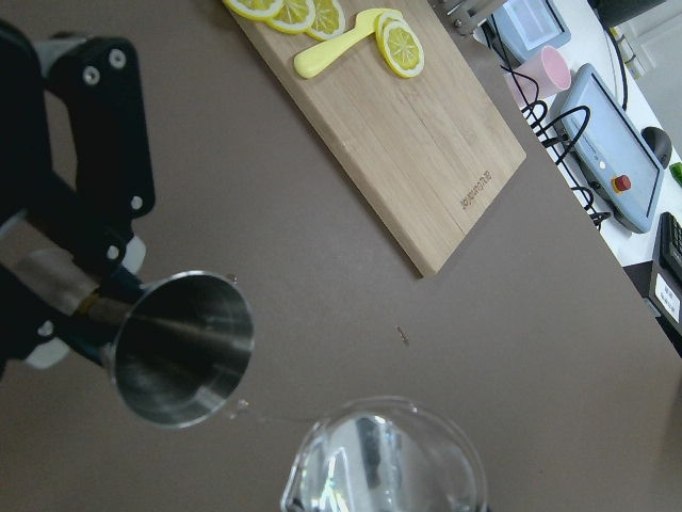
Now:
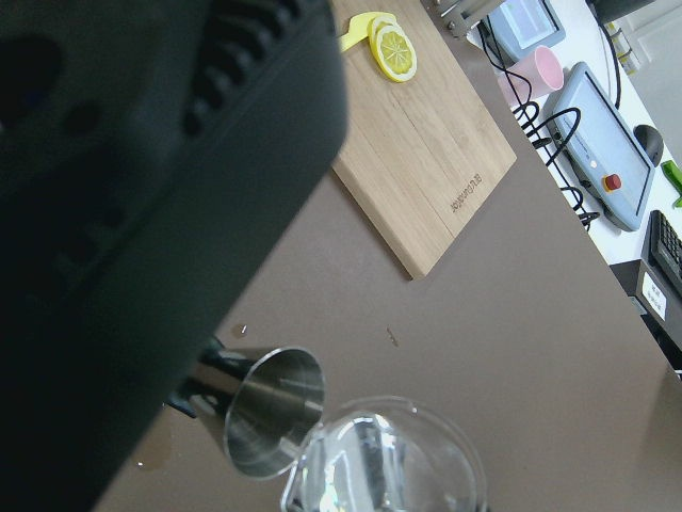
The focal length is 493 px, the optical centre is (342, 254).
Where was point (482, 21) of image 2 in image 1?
[487, 21]
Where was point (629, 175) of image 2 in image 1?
[638, 176]
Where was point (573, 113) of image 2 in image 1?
[582, 112]
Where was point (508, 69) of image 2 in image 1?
[515, 70]
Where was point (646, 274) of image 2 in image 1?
[658, 276]
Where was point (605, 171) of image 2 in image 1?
[614, 172]
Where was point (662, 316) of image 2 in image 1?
[676, 318]
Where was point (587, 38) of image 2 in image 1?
[592, 41]
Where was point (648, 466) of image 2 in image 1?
[667, 472]
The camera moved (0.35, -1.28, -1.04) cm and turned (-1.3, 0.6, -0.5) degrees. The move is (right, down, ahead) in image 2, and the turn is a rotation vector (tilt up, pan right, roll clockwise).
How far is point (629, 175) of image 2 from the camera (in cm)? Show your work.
In image 1: (638, 176)
Lens distortion: small
With the camera's turn undone = (638, 176) rotated by (1.3, -0.6, 0.5) degrees = (633, 168)
Disparity in y = 168 - 175 = -7 px, too small to triangulate
Estimated depth ≈ 97.8 cm
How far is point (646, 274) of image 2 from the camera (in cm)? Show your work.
In image 1: (658, 276)
Lens distortion: small
With the camera's turn undone = (658, 276) rotated by (1.3, -0.6, 0.5) degrees = (650, 267)
Disparity in y = 267 - 274 = -7 px, too small to triangulate
Estimated depth ≈ 85.0 cm
